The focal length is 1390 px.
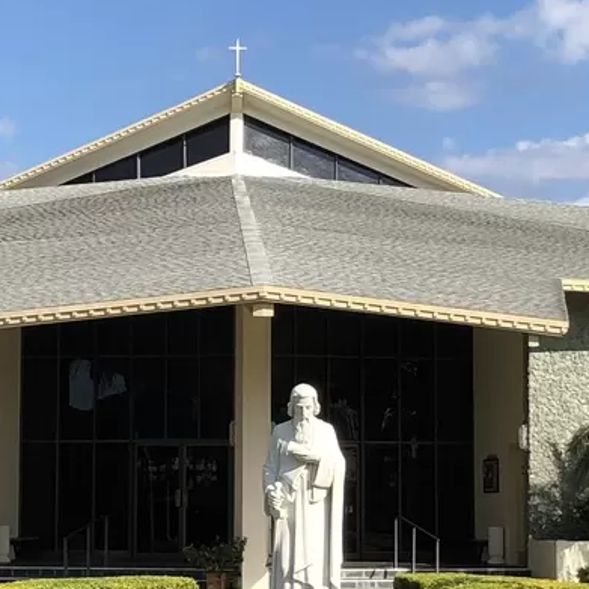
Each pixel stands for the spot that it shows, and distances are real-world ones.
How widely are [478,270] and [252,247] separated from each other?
428 centimetres

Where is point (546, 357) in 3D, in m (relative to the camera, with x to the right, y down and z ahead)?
(4.33, 1.09, 23.98)

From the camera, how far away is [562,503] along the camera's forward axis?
23989 mm

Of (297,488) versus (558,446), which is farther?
(558,446)

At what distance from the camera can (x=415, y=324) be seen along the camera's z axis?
28.6m

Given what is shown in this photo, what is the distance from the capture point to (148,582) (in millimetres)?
13653

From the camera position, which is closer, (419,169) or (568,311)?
(568,311)

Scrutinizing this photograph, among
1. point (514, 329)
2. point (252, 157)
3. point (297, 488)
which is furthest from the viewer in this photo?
point (252, 157)

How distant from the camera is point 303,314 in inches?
1104

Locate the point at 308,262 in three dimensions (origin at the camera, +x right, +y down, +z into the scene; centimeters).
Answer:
(21, -50, 2203)

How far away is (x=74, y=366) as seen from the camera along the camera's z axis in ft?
92.8

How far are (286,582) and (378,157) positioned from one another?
2710 centimetres

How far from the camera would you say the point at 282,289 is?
20.2 m

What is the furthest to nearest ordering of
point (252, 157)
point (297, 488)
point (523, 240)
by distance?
point (252, 157), point (523, 240), point (297, 488)

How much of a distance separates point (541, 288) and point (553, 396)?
7.06 feet

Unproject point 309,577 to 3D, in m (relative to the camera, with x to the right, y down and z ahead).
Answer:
(0.12, 2.20, 10.73)

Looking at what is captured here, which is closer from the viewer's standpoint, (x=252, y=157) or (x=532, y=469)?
(x=532, y=469)

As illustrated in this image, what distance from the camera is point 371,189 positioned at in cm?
3265

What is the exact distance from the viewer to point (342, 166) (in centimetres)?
3746

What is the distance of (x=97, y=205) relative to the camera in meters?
28.8

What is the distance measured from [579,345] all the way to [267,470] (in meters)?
14.3

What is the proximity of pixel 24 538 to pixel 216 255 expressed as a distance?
27.3 feet

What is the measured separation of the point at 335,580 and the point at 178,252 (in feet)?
42.3
